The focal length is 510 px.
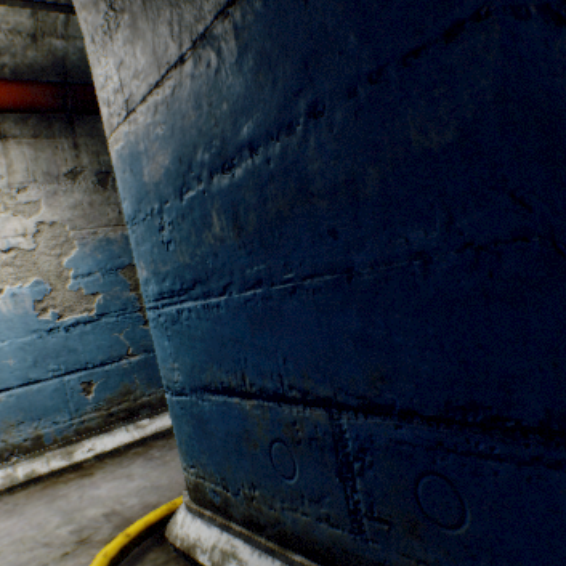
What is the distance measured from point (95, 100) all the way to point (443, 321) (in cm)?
336

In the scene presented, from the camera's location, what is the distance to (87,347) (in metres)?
3.59

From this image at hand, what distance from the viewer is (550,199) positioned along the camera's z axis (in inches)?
29.8

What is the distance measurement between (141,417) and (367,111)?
130 inches

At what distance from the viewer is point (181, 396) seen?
6.03 feet

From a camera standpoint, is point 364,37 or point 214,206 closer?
point 364,37

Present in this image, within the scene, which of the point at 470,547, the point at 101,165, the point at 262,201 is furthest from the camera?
the point at 101,165

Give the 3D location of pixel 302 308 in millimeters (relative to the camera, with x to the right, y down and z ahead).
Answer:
(43, 65, 1226)

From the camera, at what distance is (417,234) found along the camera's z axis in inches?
37.0

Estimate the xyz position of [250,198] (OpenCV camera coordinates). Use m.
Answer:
(-0.08, -0.21, 1.31)

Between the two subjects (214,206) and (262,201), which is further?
(214,206)

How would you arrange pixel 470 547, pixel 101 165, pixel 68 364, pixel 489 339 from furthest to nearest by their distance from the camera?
1. pixel 101 165
2. pixel 68 364
3. pixel 470 547
4. pixel 489 339

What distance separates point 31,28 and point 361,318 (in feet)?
11.0

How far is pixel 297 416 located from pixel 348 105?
75 cm

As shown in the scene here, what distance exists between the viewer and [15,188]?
3443 mm

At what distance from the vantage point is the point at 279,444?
1399 millimetres

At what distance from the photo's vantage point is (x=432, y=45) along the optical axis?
862mm

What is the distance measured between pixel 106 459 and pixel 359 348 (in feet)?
9.41

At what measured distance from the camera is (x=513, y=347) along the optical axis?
32.8 inches

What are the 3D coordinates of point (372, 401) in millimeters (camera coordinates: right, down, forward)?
(190, 257, 1096)

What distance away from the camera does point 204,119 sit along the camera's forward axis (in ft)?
4.63

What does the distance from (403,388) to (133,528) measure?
4.89 ft

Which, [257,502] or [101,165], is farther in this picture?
[101,165]
